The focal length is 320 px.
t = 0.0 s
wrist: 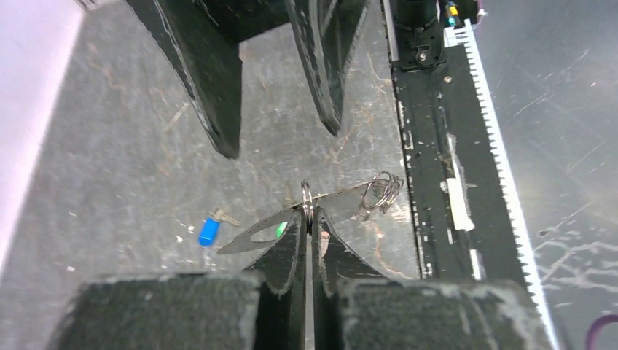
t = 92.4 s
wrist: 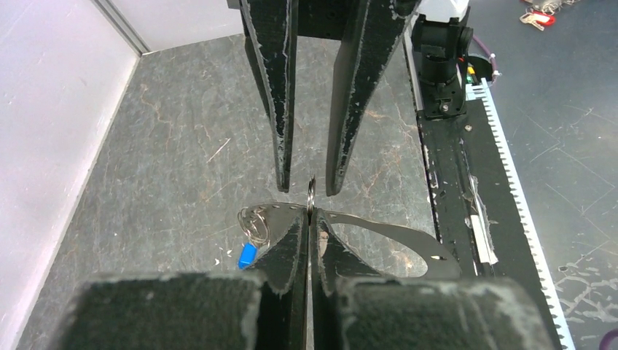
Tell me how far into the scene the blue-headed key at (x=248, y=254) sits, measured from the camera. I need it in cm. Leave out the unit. 50.7
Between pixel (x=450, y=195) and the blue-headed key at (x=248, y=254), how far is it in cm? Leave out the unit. 33.2
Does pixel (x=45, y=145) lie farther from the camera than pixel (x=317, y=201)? yes
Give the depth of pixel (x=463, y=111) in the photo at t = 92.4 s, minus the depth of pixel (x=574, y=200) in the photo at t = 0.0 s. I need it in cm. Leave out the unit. 16.8
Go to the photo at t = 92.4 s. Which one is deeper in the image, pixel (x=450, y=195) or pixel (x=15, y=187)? pixel (x=15, y=187)
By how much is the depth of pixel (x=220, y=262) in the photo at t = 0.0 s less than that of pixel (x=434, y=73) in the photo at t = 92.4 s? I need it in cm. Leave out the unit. 9.6
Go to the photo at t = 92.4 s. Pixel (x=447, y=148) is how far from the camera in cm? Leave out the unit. 52.6
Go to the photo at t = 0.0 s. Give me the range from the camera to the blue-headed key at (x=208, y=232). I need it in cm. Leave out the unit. 47.2
